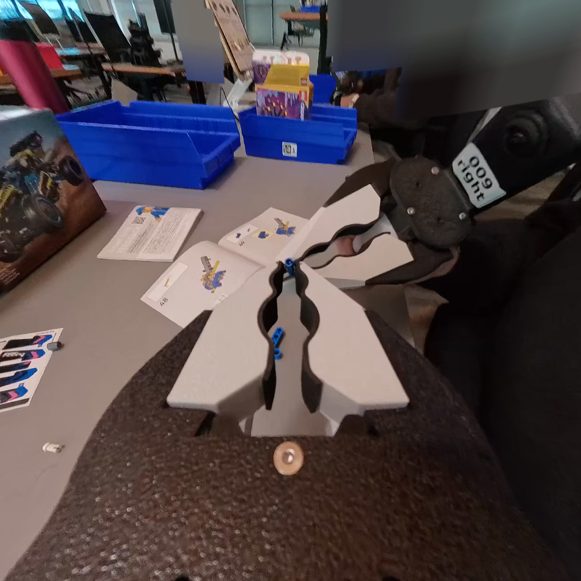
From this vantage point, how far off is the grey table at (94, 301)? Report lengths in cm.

27.5

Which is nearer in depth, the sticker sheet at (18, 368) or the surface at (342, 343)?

surface at (342, 343)

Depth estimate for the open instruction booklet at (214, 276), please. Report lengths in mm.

281

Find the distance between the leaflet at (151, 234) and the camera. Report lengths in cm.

36.1

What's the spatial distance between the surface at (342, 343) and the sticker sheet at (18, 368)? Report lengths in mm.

301

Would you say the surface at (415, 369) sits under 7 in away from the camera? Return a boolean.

True

